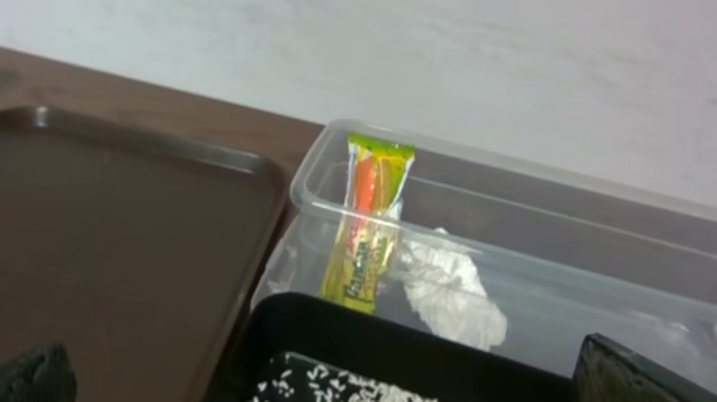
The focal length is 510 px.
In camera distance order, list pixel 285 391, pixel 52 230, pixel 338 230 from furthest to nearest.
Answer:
pixel 52 230 → pixel 338 230 → pixel 285 391

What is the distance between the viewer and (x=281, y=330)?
294 mm

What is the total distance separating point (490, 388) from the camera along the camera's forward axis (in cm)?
28.8

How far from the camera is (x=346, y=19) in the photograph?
554mm

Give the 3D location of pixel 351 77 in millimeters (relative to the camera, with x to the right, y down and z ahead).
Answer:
(-9, -142, 583)

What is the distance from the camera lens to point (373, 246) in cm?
31.8

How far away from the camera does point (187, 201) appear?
1.382 feet

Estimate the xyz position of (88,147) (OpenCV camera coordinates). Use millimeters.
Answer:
(-256, -50, 458)

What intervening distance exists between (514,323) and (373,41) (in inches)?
13.63

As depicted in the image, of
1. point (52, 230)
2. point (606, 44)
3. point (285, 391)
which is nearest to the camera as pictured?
point (285, 391)

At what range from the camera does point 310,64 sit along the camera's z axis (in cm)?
58.2

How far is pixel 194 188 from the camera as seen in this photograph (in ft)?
1.44

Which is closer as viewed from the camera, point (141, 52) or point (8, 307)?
point (8, 307)

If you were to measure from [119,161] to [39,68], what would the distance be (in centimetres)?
26.6

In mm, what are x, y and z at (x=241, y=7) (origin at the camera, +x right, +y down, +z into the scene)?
(-133, -220, 563)

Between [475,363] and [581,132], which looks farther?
[581,132]

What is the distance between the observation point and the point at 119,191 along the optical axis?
411mm

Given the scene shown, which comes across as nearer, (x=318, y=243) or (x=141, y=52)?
(x=318, y=243)

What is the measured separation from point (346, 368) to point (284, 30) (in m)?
0.40

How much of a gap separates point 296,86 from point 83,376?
41.3 centimetres

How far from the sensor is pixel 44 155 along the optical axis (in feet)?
1.42

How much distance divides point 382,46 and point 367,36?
2.0cm

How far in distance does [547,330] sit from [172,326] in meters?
0.24
